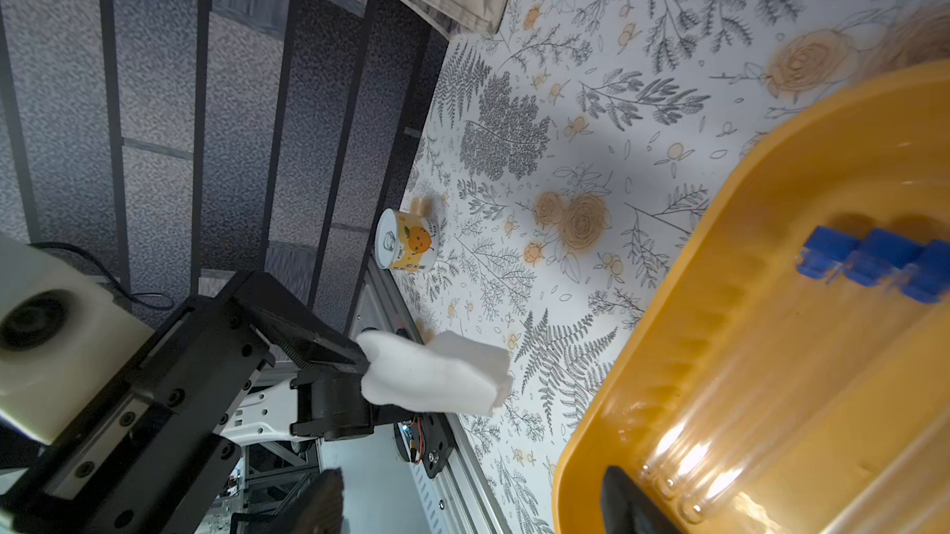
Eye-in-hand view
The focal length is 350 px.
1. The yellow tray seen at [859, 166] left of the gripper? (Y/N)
N
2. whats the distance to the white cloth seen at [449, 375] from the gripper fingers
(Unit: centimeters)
6.2 cm
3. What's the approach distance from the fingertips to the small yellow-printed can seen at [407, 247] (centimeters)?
35.7 cm
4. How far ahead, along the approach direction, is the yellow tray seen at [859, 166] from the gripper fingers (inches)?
3.3 in
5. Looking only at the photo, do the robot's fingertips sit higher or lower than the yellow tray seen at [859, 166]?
Lower
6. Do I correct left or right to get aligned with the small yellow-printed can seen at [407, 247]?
Left
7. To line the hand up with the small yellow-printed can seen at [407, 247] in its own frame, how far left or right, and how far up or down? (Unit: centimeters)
7.8 cm left, then 6.8 cm down
